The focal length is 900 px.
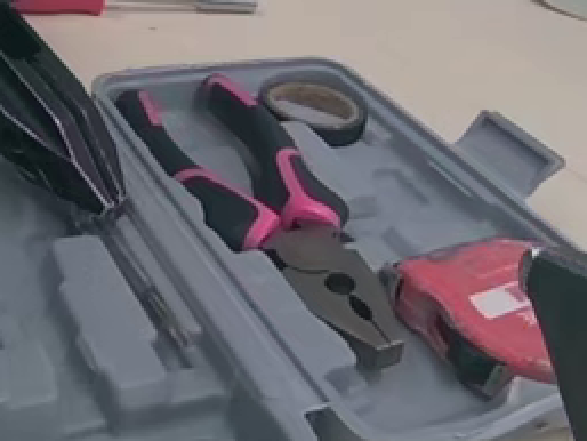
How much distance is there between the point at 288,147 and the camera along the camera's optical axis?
324 millimetres

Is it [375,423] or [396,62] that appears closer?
[375,423]

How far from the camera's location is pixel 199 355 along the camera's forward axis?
0.767 ft

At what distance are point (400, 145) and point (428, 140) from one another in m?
0.011

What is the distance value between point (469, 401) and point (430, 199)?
0.100m

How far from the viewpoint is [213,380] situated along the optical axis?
8.96 inches

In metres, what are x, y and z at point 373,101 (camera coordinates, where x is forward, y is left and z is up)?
(0.377, -0.032, 0.050)

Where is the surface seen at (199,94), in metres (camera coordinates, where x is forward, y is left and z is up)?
(0.357, 0.038, 0.051)

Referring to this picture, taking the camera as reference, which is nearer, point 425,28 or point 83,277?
point 83,277

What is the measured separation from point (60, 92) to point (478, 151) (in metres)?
0.160

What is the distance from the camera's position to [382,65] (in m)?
0.459

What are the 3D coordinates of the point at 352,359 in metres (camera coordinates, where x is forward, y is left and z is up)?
(0.242, -0.015, -0.036)

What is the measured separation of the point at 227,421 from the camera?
0.726 feet

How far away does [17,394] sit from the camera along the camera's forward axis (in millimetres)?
205

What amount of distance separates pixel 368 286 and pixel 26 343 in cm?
10.2

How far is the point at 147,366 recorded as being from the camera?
8.79 inches

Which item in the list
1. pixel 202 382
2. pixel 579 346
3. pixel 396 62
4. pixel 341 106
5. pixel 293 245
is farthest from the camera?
pixel 396 62

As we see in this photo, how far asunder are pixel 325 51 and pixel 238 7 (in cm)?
5.6

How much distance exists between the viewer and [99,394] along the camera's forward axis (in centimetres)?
21.7

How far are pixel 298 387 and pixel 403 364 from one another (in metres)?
0.041

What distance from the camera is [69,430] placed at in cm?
20.8

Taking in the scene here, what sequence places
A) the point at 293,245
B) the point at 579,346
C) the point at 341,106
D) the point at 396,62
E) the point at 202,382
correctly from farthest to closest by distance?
the point at 396,62 → the point at 341,106 → the point at 293,245 → the point at 202,382 → the point at 579,346

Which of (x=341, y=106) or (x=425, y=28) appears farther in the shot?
(x=425, y=28)
